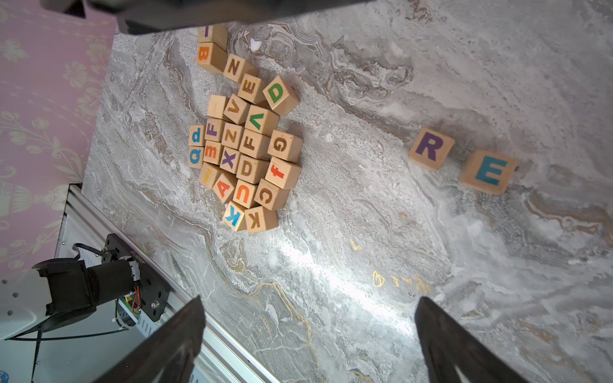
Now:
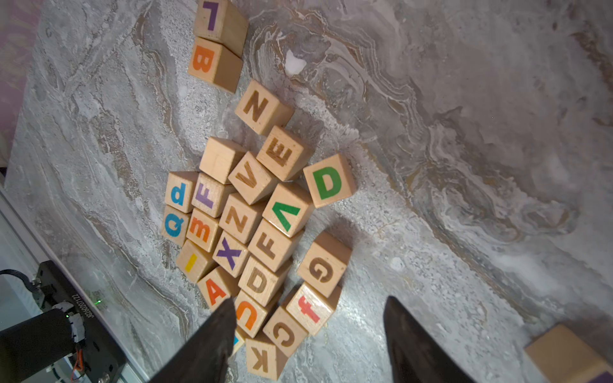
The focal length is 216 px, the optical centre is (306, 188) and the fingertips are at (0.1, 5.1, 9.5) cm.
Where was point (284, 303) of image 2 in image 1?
[264, 175]
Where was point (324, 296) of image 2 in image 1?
[284, 160]
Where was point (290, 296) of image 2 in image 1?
[266, 169]
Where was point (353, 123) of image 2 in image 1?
[291, 65]
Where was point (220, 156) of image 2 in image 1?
[218, 102]
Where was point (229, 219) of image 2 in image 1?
[226, 137]
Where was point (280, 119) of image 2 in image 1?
[249, 71]
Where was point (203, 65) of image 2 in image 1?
[204, 56]
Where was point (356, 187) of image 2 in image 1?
[298, 99]
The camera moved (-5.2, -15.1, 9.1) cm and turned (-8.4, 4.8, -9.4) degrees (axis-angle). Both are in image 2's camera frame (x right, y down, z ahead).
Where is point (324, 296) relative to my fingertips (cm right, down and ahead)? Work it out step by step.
Match in image 1: (284, 160)
Lens distortion: small
Without the rotation = (284, 160) rotated by (8.4, -4.8, 9.4) degrees = (272, 122)
Parallax in y = 122 - 296 = -174 px
Pixels from centre = 122 - 188 = -66 px
Depth = (focal length * move down - pixels from centre * move ahead) / parallax = (216 * (-15.1) - (-66) * 9.1) / (-174) = (-3261.6 - (-600.6)) / (-174) = -2661 / (-174) = 15.3 cm
Right of the camera ~ 1.3 cm
Down from the camera ~ 7.2 cm
Offset = (right, down, depth) - fingertips = (1.3, 7.2, 15.3) - (0.1, 5.1, 9.5) = (1.2, 2.1, 5.8) cm
Between the fingers? no
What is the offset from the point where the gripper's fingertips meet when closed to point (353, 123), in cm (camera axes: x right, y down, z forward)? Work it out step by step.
Match in image 1: (291, 65)
Lens distortion: small, but non-square pixels can throw off triangulation
Estimated depth ~ 17.4 cm
Right of the camera ~ 3.8 cm
Down from the camera ~ -4.9 cm
Offset = (right, down, depth) - fingertips = (3.8, -4.9, 17.4) - (0.1, 5.1, 9.5) = (3.7, -10.0, 7.9) cm
Between the fingers? no
